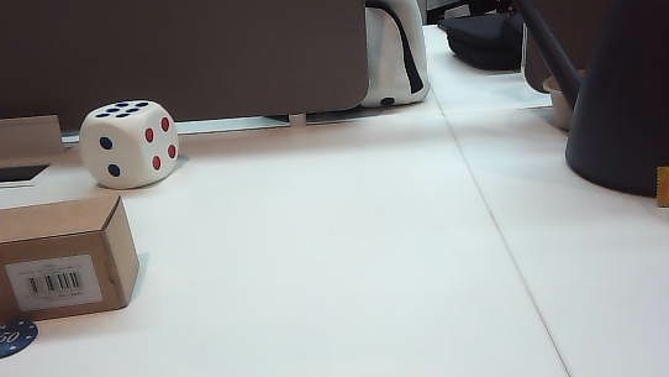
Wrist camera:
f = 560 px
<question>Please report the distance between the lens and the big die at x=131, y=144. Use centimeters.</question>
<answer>60.7 centimeters</answer>
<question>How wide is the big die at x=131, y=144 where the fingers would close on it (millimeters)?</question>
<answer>111 millimeters</answer>
